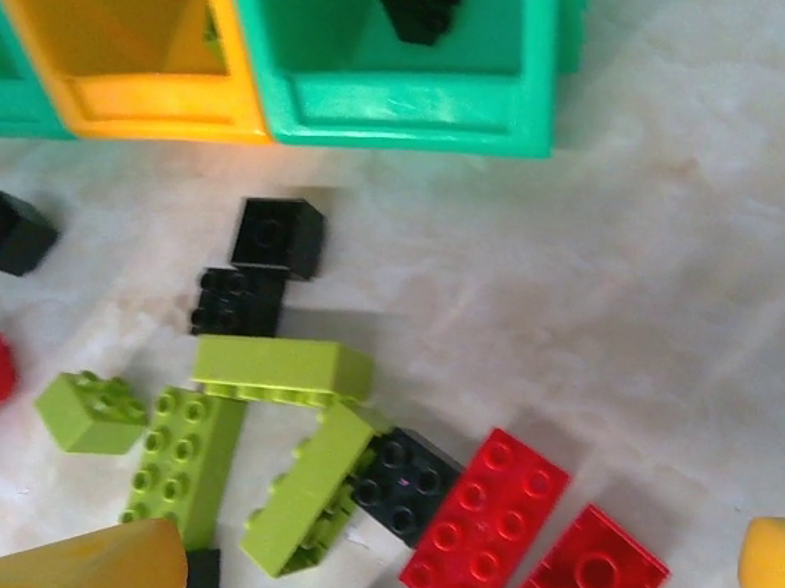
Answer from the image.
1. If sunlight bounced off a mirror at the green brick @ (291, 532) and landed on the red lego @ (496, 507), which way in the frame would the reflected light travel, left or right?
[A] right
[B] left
[A] right
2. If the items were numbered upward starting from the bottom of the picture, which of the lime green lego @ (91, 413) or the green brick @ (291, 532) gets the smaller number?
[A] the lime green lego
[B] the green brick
[B] the green brick
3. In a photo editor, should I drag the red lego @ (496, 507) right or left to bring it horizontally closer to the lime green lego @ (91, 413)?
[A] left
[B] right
[A] left
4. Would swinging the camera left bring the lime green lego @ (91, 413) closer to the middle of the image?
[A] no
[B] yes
[B] yes
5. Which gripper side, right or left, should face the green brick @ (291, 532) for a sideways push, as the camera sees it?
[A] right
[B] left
[B] left
